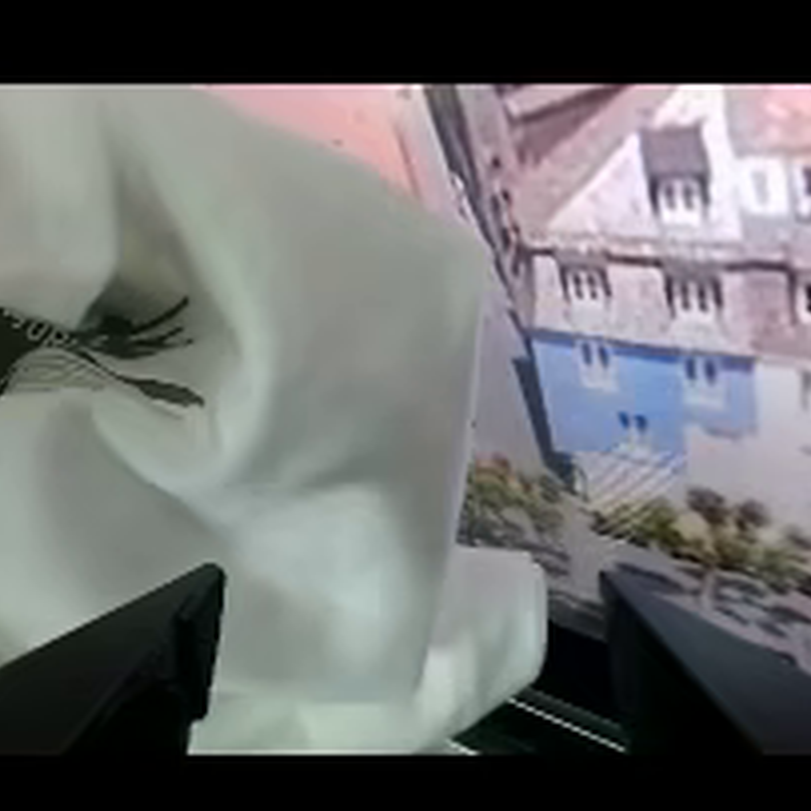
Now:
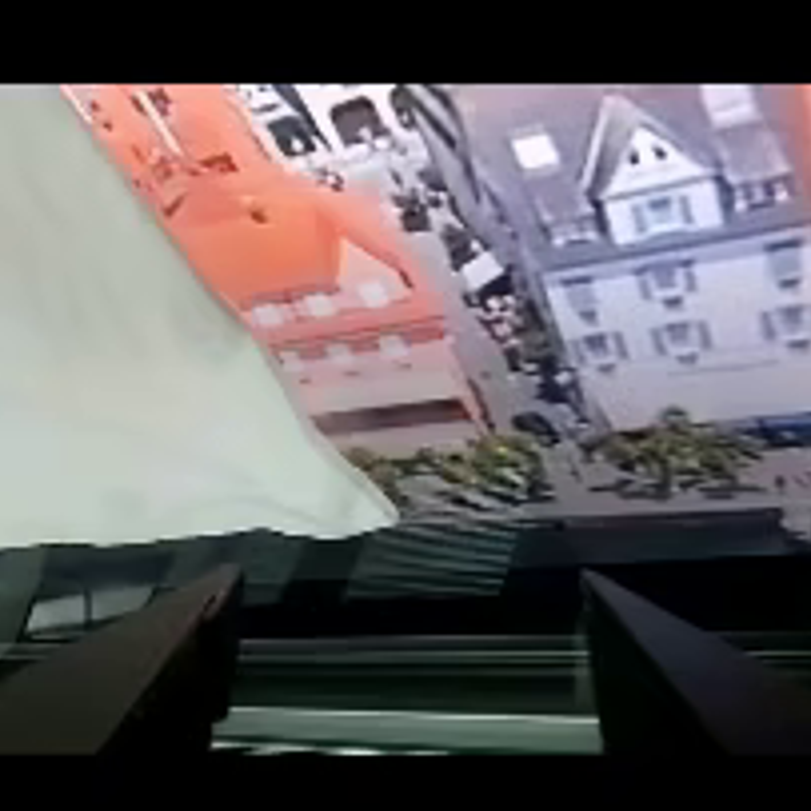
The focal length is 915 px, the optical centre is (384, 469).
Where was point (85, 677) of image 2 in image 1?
on the gripper
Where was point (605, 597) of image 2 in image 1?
on the gripper
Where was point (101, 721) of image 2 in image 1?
on the gripper
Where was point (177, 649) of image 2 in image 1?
on the gripper
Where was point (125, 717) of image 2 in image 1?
on the gripper
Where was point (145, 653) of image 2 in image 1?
on the gripper
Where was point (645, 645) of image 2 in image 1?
on the gripper
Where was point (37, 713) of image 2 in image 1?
on the gripper
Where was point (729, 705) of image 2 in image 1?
on the gripper
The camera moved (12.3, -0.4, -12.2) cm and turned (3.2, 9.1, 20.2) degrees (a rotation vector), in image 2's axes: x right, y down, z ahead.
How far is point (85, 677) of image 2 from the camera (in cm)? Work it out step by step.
In image 1: it moves with the camera, so can't triangulate
Depth ≈ 11.6 cm
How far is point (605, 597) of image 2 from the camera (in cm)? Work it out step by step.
In image 1: it moves with the camera, so can't triangulate
Depth ≈ 15.2 cm
